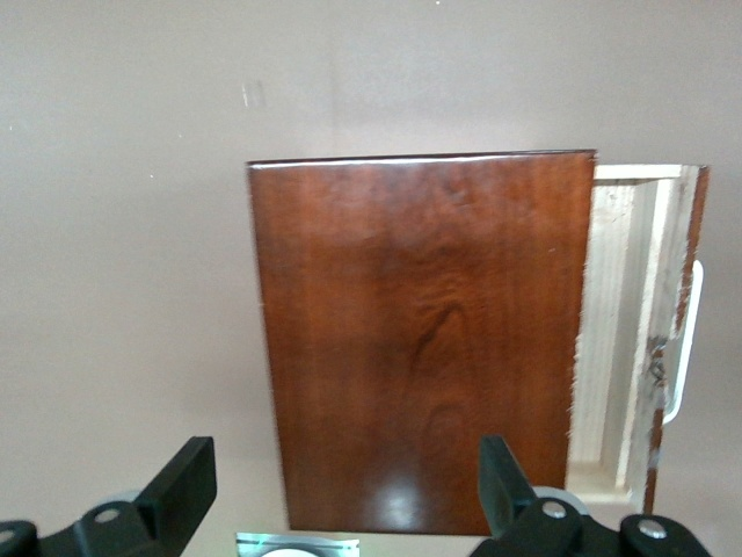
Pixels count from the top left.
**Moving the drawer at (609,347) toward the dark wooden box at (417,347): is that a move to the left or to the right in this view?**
Left

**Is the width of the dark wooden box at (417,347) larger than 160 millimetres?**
Yes

